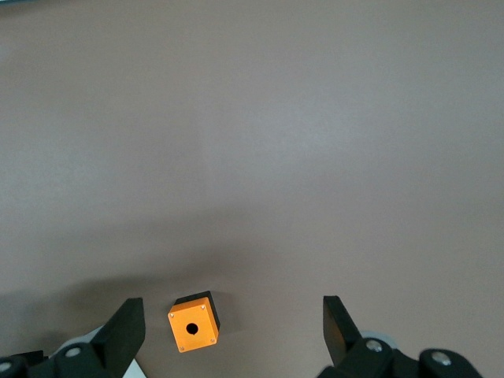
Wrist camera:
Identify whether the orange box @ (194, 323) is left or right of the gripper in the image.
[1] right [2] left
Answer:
[2] left
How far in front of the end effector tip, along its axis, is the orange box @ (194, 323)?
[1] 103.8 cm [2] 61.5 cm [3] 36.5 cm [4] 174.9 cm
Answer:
[3] 36.5 cm
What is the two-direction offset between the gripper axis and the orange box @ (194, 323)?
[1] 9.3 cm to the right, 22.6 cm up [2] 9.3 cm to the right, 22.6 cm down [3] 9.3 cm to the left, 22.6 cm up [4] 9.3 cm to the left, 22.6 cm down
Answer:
[4] 9.3 cm to the left, 22.6 cm down
